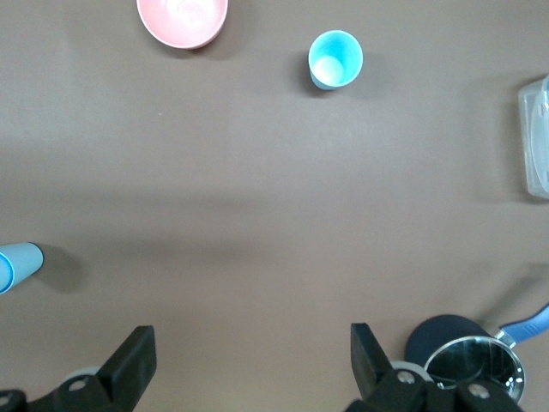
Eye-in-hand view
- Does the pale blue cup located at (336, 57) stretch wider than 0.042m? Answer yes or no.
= Yes.
